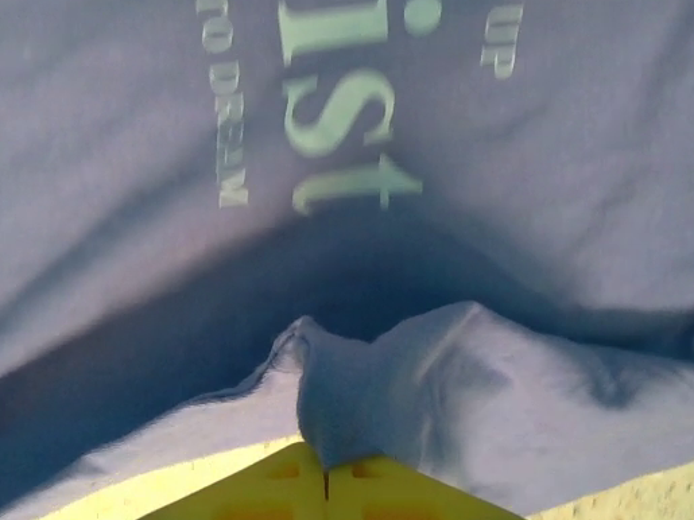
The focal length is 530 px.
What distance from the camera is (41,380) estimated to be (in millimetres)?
188

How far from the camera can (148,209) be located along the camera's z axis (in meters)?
0.171

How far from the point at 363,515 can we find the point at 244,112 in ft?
0.427

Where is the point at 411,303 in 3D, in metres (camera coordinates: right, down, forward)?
(0.022, 0.015, 0.186)

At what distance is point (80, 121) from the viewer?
0.162m

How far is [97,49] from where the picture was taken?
156 mm

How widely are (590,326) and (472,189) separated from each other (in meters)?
0.067

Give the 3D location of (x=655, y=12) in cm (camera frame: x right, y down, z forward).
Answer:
(9.1, -7.3, 16.2)

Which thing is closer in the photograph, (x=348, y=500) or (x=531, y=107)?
(x=348, y=500)

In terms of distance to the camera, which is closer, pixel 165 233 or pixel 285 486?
pixel 285 486

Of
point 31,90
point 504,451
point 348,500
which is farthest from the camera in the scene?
point 504,451

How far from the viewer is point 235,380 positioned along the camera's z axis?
0.188 m

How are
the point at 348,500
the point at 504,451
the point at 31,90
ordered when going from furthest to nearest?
the point at 504,451, the point at 31,90, the point at 348,500

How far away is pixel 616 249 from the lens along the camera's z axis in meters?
0.183

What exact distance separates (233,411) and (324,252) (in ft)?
0.200

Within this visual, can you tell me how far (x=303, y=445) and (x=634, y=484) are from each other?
0.198m

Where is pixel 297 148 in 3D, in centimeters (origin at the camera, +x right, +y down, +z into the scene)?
(-1.6, -3.5, 16.9)

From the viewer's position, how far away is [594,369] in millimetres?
182

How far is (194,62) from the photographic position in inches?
6.27

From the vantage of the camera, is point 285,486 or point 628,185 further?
point 628,185

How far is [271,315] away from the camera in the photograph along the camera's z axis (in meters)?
0.184

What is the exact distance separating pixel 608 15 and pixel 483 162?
5.5 cm

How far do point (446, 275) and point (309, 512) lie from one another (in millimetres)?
127
